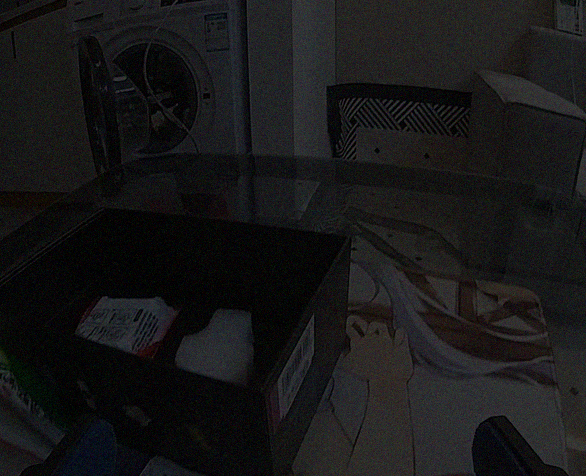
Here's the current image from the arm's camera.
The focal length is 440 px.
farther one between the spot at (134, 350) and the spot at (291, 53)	the spot at (291, 53)
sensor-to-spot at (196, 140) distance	124.5 cm
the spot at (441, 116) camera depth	152.4 cm
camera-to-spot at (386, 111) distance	158.1 cm
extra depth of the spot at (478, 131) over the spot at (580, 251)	81.9 cm
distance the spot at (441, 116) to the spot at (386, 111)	20.9 cm
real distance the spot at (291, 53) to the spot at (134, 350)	103.5 cm
